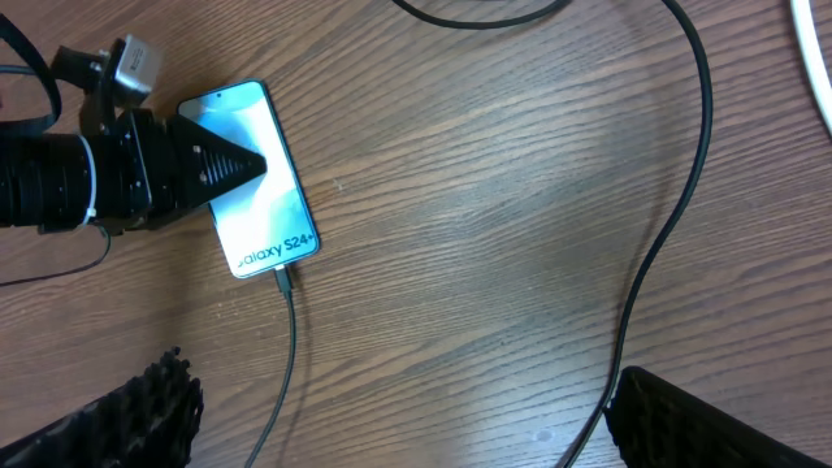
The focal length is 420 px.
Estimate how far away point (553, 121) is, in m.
0.305
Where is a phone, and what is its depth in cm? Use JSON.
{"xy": [264, 222], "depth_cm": 36.9}
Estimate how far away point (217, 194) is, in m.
0.318
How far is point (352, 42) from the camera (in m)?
0.340
